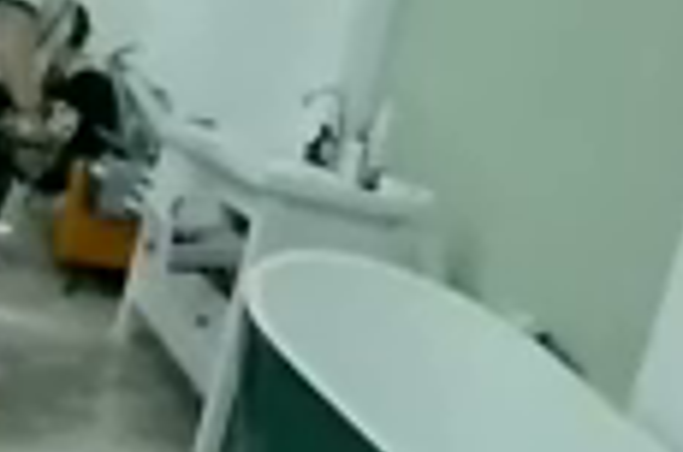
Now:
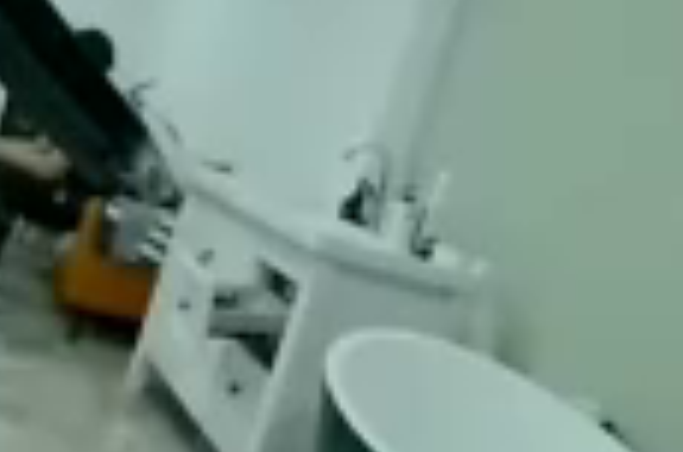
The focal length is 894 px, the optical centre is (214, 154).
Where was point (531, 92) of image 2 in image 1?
[476, 29]
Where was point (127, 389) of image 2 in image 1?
[117, 335]
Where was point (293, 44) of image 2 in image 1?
[266, 1]
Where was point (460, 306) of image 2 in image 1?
[407, 232]
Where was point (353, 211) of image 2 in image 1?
[315, 153]
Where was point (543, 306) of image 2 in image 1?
[491, 230]
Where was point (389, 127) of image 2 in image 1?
[348, 72]
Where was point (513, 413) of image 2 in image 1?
[436, 321]
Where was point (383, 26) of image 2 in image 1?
out of view
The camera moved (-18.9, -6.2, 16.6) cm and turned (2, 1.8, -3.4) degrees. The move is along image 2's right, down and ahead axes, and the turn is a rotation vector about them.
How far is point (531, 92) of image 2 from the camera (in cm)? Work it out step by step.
Match in image 1: (476, 29)
Lens distortion: too large to triangulate
Depth by eye ≈ 250.3 cm
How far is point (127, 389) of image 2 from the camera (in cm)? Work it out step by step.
Match in image 1: (117, 335)
Lens distortion: small
With the camera's turn undone = (117, 335) rotated by (-2, -1.8, 3.4) degrees = (76, 362)
Shift in x = 76 - 127 = -51 px
Pixels from centre = 76 - 214 = -138 px
Depth = (focal length * move right - pixels from centre * move ahead) / shift = (894 * (-18.9) - (-138) * 16.6) / (-51) = (-16896.6 - (-2290.8)) / (-51) = -14605.8 / (-51) = 286.4 cm
